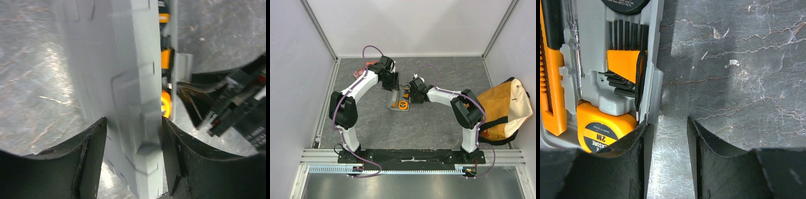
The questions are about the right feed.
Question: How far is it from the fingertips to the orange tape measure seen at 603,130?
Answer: 62 mm

